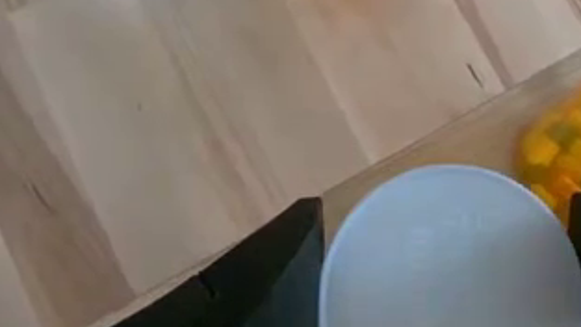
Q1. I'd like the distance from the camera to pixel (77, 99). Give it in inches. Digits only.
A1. 12.9

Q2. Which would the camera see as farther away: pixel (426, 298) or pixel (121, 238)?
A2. pixel (121, 238)

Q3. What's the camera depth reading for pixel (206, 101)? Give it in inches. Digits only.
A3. 12.8

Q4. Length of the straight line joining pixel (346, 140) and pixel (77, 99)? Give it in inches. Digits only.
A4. 5.5

